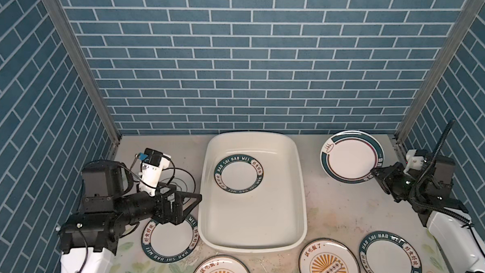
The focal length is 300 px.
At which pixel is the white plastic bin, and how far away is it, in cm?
(271, 218), 99.4 cm
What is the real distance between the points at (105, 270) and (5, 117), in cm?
49.7
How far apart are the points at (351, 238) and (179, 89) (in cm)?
78.9
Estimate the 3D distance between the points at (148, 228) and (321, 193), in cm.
59.9
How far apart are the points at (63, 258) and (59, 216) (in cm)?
53.6
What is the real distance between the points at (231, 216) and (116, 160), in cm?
51.7
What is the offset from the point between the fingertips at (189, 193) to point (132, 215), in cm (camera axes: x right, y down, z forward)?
-8.5, 3.2, -12.2
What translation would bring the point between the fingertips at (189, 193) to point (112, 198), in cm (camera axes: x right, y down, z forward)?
-10.1, -0.7, -17.2
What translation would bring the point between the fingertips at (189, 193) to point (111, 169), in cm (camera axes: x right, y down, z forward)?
-10.8, -5.8, -16.2
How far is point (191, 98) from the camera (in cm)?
113.0
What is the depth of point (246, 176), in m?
1.104
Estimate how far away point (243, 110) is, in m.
1.178
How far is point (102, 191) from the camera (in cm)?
51.9
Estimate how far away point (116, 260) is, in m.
0.903
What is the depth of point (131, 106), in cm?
115.1
